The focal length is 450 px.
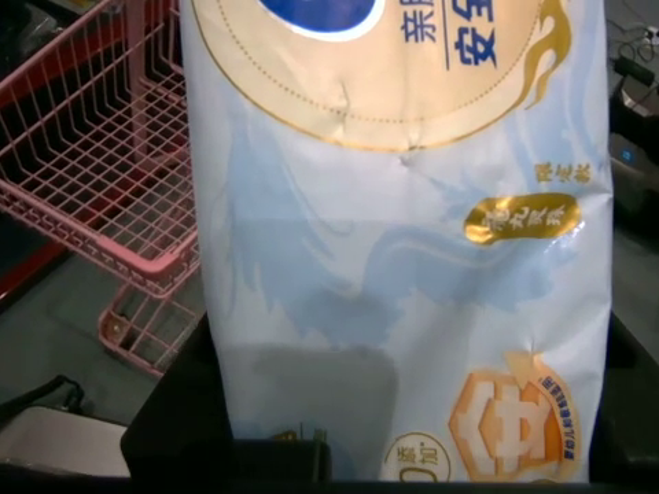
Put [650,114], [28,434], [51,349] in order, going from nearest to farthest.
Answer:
1. [28,434]
2. [51,349]
3. [650,114]

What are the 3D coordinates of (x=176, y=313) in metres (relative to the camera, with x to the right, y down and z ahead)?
(-0.396, 0.175, 1.186)

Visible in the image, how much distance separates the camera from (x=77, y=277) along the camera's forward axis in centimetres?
121.2

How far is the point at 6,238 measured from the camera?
113.9 cm

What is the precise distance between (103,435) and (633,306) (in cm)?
154.5

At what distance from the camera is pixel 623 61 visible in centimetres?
196.2

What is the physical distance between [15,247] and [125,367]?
0.395 meters

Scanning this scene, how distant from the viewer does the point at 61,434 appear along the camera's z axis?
847mm

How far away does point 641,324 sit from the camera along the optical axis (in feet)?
4.550

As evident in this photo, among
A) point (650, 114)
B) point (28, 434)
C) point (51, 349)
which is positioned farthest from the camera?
point (650, 114)

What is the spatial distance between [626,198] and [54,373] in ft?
5.810

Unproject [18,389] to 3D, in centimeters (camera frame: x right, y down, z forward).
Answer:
(-72.0, 33.1, 108.0)

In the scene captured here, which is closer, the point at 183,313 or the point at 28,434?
the point at 28,434

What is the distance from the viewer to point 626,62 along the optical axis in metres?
1.967

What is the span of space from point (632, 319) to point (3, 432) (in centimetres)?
167.0

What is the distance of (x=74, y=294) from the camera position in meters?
1.193

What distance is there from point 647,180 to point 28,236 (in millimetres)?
1818

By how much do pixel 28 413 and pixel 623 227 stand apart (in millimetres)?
1813

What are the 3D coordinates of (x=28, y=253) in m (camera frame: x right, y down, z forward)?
(-0.737, 0.016, 1.141)

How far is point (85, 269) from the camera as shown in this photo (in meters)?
1.220

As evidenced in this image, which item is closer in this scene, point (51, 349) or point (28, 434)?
point (28, 434)

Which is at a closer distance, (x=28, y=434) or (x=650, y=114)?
(x=28, y=434)

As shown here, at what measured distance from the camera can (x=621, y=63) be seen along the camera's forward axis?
1.943 m
